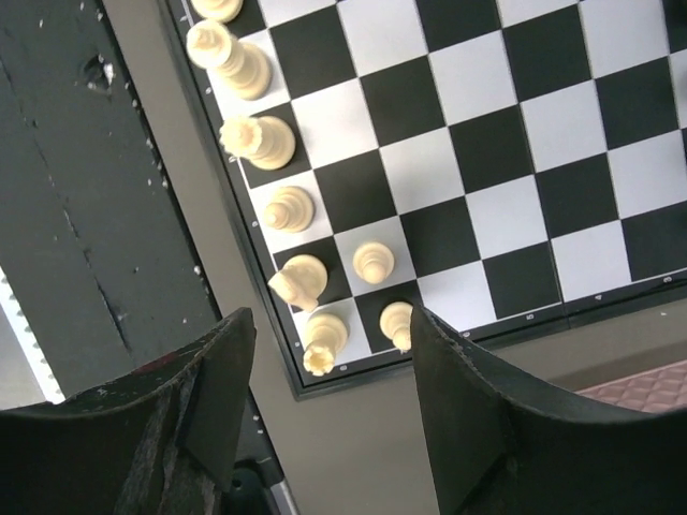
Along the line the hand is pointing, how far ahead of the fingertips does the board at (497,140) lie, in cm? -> approx. 10.0 centimeters
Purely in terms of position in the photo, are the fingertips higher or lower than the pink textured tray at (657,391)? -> higher
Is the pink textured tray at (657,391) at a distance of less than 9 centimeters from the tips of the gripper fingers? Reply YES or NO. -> NO
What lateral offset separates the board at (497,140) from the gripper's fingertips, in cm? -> right by 8.1 centimeters
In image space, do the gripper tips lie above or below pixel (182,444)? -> above
